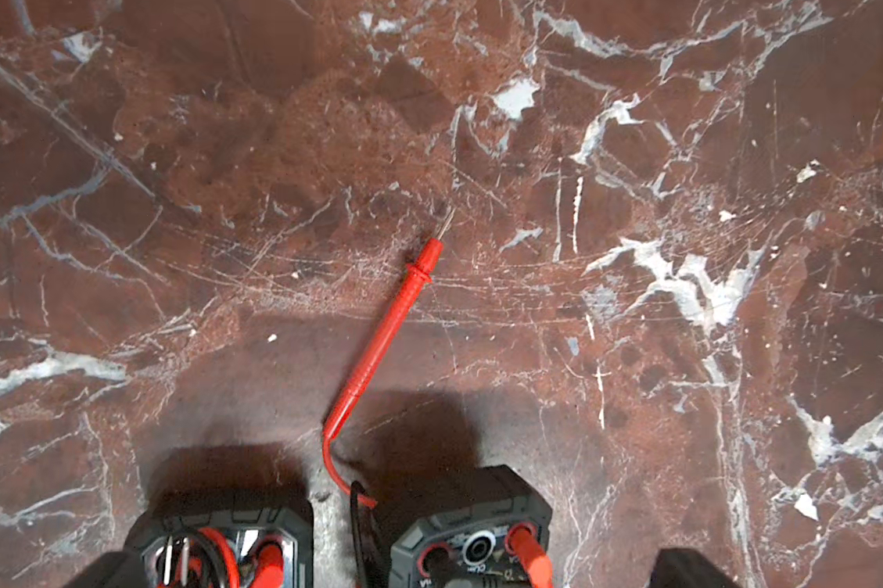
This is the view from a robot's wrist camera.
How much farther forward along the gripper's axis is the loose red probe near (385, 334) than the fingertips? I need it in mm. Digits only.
121
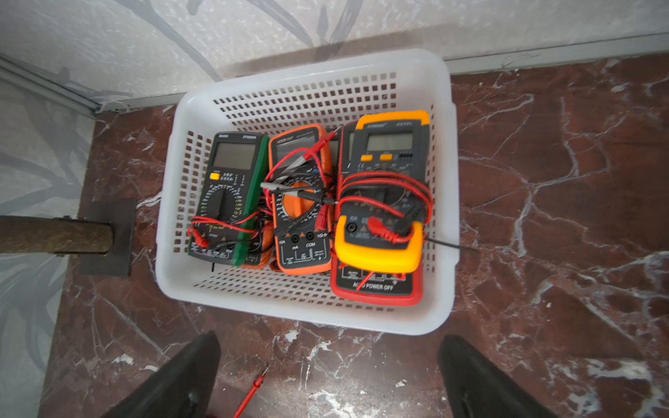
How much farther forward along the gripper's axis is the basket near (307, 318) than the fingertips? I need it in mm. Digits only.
106
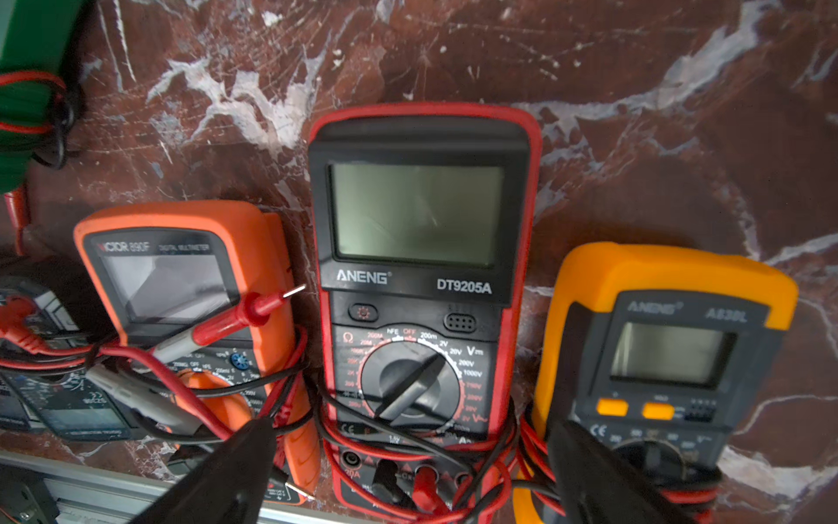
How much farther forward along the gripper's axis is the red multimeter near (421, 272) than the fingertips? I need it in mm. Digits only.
39
